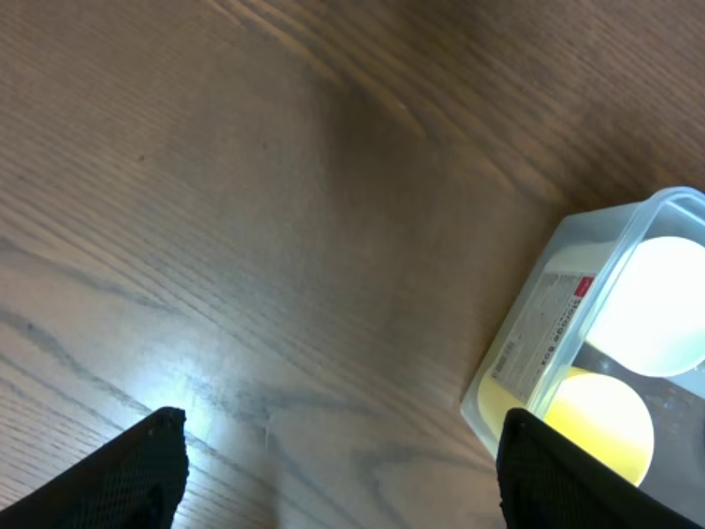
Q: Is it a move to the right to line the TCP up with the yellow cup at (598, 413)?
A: yes
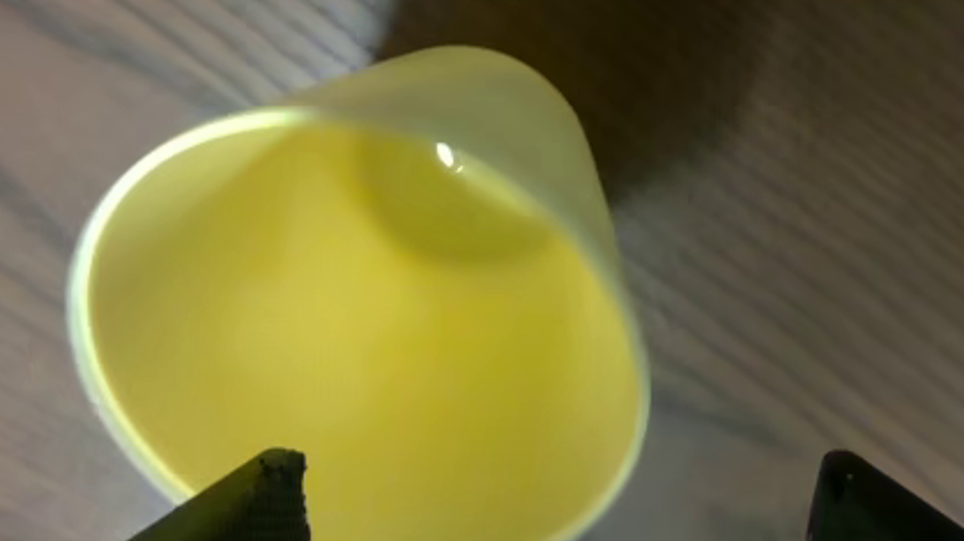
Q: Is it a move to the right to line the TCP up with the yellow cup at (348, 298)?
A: no
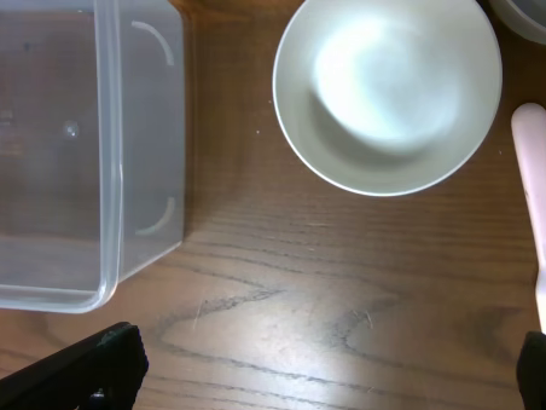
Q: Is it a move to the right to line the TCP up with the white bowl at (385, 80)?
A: yes
